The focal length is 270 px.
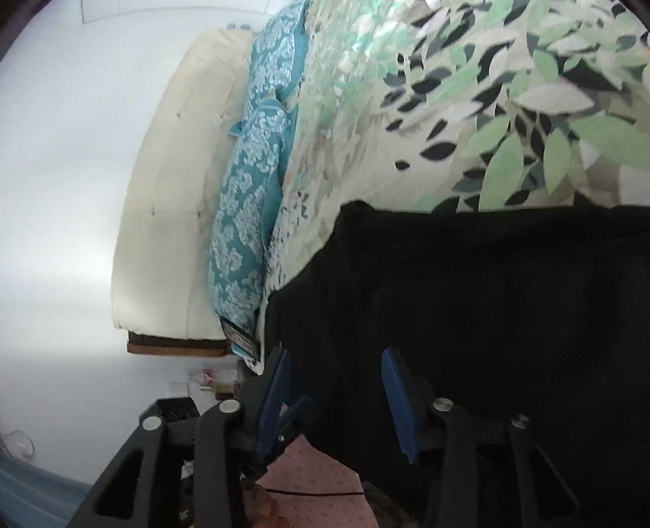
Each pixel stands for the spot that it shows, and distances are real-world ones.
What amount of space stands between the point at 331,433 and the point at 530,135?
0.318 m

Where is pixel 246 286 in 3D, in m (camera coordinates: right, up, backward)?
(-0.198, -0.056, -0.659)

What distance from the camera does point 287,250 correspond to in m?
0.531

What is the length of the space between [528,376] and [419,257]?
0.098m

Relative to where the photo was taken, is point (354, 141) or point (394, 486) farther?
point (354, 141)

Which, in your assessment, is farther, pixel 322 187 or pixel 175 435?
pixel 322 187

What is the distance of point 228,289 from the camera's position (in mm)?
658

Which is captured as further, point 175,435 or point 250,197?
point 250,197

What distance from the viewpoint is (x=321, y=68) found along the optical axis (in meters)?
0.483

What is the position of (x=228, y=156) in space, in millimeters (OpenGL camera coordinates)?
(-365, 412, -917)

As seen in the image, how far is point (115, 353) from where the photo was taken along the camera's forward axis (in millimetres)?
822

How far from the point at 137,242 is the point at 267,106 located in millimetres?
622

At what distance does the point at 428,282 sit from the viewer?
6.11 inches

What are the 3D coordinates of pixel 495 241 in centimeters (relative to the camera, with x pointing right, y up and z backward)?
(8.0, 1.2, -10.8)

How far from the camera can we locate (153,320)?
796 mm

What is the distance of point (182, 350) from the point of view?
882mm

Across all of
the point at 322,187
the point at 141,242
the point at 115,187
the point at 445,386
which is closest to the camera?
the point at 445,386

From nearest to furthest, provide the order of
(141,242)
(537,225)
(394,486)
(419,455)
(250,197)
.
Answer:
(419,455)
(537,225)
(394,486)
(250,197)
(141,242)

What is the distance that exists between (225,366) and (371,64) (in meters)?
1.149

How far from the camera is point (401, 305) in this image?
0.181 meters

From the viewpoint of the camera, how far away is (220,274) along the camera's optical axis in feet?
2.228

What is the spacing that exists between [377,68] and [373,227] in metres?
0.244

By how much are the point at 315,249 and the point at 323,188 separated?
0.097m
